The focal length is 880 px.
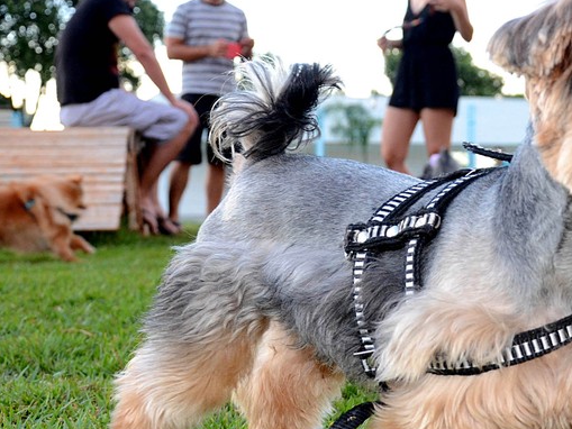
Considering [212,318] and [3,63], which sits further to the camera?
[3,63]

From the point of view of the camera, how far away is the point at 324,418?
13.0 ft

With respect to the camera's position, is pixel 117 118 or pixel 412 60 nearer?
pixel 412 60

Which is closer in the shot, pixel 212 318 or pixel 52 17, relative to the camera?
pixel 212 318

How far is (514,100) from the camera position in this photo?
4158 cm

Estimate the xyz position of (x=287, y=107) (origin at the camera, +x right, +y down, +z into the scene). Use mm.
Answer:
(7, -444, 3673)

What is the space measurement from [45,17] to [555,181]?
4664 centimetres

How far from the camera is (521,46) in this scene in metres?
2.31

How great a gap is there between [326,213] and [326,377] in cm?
87

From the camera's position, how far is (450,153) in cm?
808

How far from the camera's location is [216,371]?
3449mm

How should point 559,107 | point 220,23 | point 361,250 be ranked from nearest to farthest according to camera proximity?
1. point 559,107
2. point 361,250
3. point 220,23

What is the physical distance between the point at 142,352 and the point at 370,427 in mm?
1161

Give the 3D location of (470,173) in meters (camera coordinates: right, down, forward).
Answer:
(0.66, -0.15, 3.09)

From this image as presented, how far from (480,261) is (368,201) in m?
0.73

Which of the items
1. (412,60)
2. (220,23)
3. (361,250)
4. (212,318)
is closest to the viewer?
(361,250)

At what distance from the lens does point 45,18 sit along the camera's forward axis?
46.2m

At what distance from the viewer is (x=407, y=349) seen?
251 centimetres

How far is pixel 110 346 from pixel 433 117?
13.1ft

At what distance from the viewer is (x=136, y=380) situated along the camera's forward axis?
11.5ft

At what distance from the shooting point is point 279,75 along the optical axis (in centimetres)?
374

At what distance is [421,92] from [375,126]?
33943 mm

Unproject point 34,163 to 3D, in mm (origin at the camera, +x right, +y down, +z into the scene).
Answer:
(-3539, -718, 12894)
